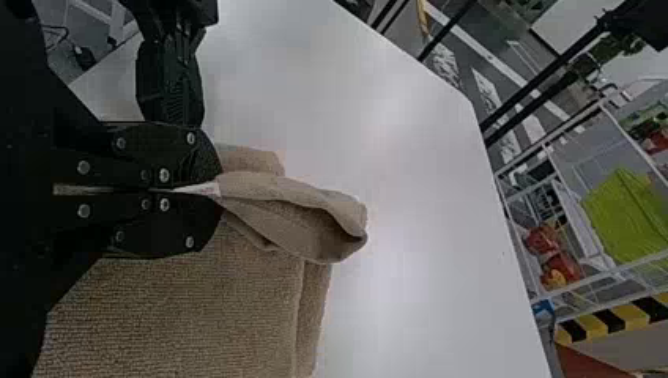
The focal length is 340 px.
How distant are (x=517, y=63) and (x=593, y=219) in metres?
5.95

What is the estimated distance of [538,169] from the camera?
2.42 meters

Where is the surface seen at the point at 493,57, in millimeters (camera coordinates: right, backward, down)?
(2489, -5469, -2095)

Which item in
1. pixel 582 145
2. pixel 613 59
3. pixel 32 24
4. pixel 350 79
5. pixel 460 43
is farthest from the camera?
pixel 613 59

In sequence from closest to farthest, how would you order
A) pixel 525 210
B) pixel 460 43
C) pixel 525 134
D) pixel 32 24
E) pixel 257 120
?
pixel 32 24
pixel 257 120
pixel 525 210
pixel 525 134
pixel 460 43

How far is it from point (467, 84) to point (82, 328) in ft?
13.59

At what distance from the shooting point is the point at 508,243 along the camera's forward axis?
543mm

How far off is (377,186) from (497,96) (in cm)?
437.9

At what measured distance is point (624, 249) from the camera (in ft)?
3.96

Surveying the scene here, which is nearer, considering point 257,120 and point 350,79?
point 257,120

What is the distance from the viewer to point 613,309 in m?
1.72

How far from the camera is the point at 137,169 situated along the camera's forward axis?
0.461 ft

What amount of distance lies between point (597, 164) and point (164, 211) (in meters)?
2.00

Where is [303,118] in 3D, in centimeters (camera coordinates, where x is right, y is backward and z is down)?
(-4.6, -43.6, -8.7)

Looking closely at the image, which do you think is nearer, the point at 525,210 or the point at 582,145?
the point at 582,145

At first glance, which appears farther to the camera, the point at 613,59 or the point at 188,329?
the point at 613,59

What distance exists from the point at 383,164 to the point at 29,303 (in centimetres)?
41.7

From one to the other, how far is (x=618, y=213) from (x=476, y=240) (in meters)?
1.13

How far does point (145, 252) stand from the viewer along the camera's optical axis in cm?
14.7

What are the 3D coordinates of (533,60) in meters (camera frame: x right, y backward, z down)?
(4.270, -7.465, -2.795)

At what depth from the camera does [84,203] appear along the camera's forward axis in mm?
115

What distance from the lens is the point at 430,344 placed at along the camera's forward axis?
1.116 feet

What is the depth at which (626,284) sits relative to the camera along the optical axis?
1.56m
